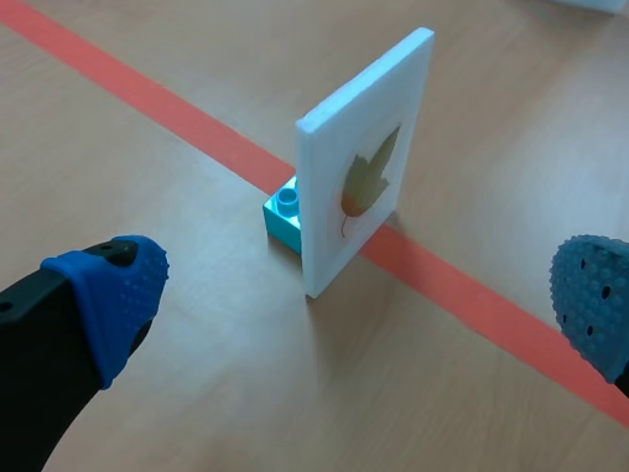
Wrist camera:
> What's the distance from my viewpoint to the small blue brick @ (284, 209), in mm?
191
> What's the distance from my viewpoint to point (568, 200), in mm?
223
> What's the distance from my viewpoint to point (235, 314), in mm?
190
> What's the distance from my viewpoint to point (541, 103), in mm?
254
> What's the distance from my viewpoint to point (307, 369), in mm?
180
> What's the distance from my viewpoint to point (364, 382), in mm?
179
